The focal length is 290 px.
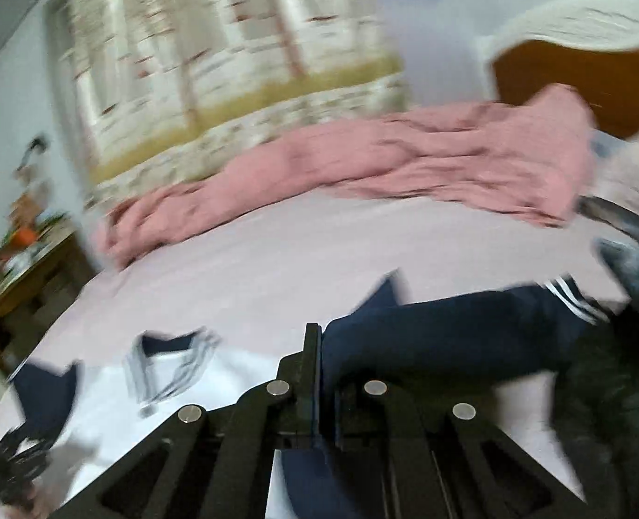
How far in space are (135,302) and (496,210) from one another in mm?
864

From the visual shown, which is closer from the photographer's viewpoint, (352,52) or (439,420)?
(439,420)

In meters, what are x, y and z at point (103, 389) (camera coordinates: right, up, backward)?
(-0.385, -0.233, -0.361)

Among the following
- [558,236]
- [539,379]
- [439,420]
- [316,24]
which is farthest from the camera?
[316,24]

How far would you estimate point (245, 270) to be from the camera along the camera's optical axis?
599 millimetres

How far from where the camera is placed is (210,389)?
330 millimetres

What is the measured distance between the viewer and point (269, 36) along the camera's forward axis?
862mm

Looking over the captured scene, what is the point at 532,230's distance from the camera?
0.392 meters

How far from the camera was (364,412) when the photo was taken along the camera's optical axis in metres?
0.071

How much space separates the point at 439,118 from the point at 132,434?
0.947m

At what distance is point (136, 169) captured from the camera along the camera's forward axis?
1.059 metres

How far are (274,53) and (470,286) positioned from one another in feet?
3.525

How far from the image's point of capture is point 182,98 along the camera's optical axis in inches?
40.58

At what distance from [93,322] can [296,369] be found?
839 mm

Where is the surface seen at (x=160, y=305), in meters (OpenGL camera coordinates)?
(-0.362, -0.106, -0.574)

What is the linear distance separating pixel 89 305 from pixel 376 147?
104.1 cm

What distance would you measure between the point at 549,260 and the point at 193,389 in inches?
21.21

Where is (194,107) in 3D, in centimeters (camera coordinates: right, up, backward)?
(-54.8, 66.4, -103.8)

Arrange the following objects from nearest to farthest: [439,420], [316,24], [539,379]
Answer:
[439,420], [539,379], [316,24]

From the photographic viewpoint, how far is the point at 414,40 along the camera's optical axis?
947 millimetres

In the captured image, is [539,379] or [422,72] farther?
[422,72]

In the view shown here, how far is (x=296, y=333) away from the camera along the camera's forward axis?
0.387 meters

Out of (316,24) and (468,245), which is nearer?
(468,245)
